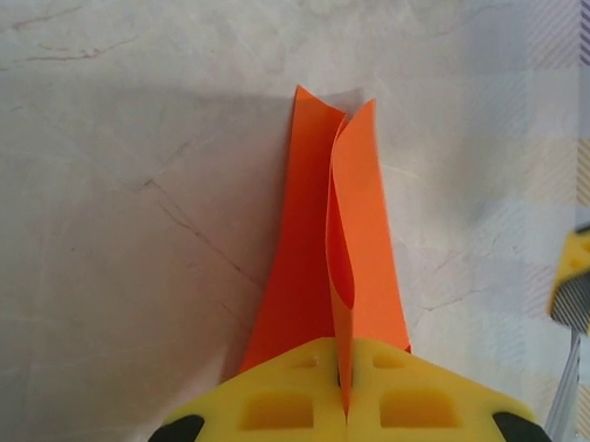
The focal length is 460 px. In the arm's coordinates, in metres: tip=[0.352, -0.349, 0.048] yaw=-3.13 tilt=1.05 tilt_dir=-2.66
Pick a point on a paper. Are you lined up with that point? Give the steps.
Paper: at (340, 225)
Going straight down, the gripper lands at: (254, 340)
Gap right in the picture: about 0.027 m
Gap up in the picture: about 0.025 m
Picture right, in the arm's axes = (cos(yaw), sin(yaw)) = (cos(-3.13), sin(-3.13)) = (-1.000, -0.012)
Picture up, in the arm's axes = (-sin(yaw), cos(yaw)) = (0.012, -1.000)
Move = gap right * picture right + gap up * picture up = 0.027 * (-1.000, -0.012) + 0.025 * (0.012, -1.000) = (-0.027, -0.025) m
Goal = tip + move = (0.352, -0.349) + (-0.027, -0.025) = (0.325, -0.374) m
Length of the move = sqrt((-0.027)^2 + (-0.025)^2) = 0.037 m
Lined up (within 0.02 m)? 0.037 >= 0.02, so no
